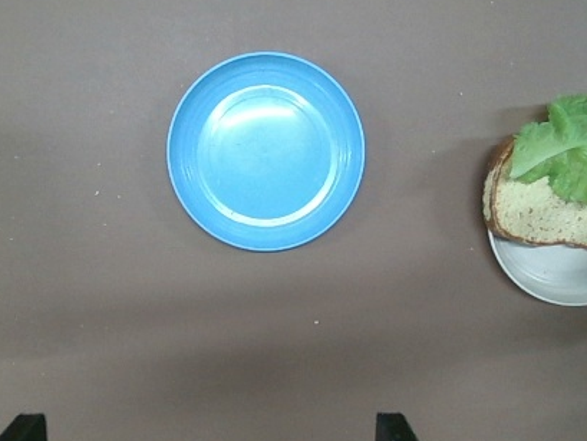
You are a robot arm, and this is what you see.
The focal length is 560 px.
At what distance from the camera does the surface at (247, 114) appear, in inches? 22.4 in
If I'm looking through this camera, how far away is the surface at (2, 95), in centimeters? 54.5 cm
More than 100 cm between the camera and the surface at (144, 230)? no
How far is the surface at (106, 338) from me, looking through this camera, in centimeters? 58.4 cm
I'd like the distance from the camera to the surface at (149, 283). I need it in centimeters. 58.3 cm
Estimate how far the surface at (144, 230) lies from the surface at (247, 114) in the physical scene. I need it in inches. 6.4 in
